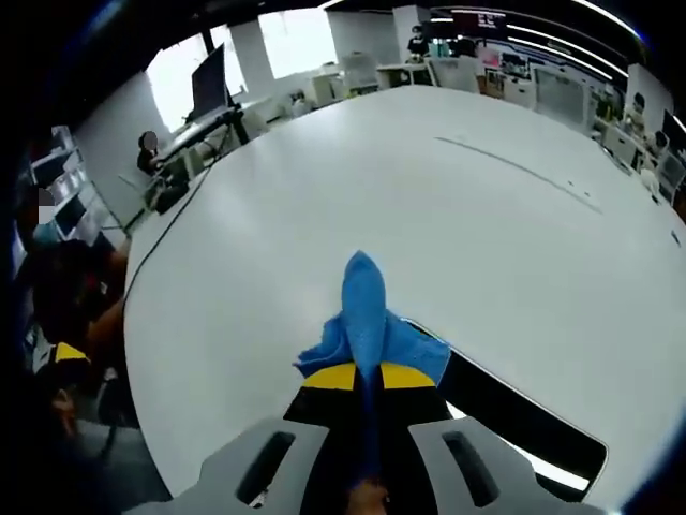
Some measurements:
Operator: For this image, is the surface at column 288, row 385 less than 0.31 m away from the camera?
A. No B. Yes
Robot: B
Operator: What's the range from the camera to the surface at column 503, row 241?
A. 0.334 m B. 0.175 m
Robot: B
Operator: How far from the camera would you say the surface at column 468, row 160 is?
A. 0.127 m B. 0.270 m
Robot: B
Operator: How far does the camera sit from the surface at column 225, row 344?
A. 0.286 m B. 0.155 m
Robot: B
